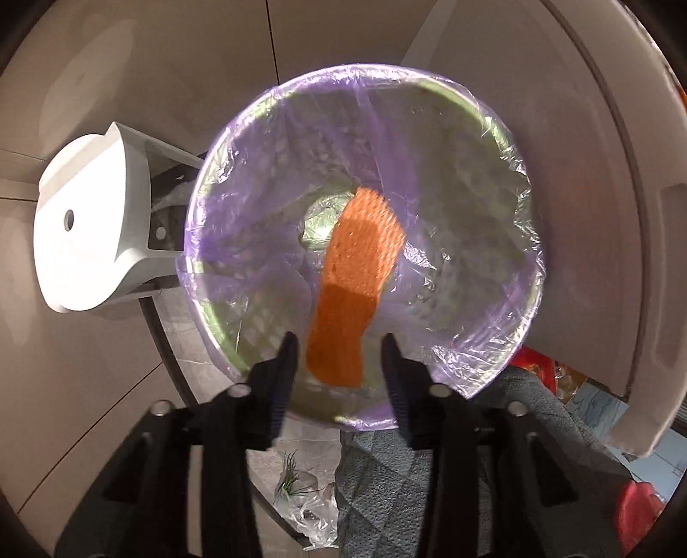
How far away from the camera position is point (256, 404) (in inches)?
2.92

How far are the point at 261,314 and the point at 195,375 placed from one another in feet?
2.333

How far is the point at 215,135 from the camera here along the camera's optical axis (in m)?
0.490

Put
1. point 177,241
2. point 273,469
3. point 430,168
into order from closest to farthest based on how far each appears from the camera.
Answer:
point 430,168
point 177,241
point 273,469

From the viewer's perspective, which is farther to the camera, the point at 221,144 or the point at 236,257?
the point at 236,257

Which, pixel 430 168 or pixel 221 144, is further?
pixel 430 168

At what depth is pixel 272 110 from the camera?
0.146m

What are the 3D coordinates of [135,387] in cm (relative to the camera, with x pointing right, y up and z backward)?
(-48.5, -25.9, -45.5)

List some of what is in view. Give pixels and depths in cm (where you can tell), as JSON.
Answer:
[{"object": "orange foam net", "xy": [351, 279]}, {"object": "bin", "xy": [506, 343], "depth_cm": 17.8}]

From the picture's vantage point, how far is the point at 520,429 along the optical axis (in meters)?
0.054

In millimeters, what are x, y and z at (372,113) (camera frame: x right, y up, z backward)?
(27, 129, -175)

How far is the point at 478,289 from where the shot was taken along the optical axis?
22.6 centimetres

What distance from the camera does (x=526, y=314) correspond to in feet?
0.571

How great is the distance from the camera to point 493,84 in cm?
15.0

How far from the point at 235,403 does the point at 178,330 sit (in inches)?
30.49

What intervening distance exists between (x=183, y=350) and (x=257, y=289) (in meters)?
0.690

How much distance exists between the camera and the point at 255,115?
0.464 feet

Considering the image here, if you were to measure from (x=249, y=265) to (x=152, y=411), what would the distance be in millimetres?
138
